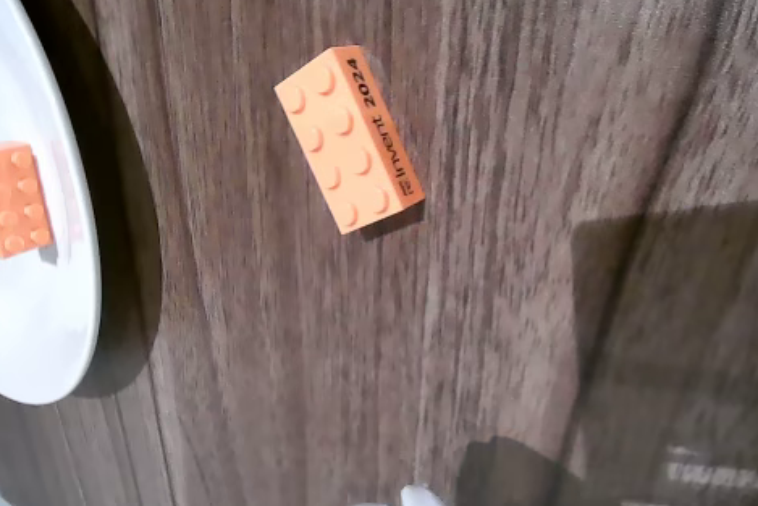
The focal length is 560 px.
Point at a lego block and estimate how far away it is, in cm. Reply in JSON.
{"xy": [332, 101], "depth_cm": 11.5}
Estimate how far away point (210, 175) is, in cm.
16.0
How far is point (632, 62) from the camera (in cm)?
9.3
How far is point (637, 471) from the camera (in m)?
0.117
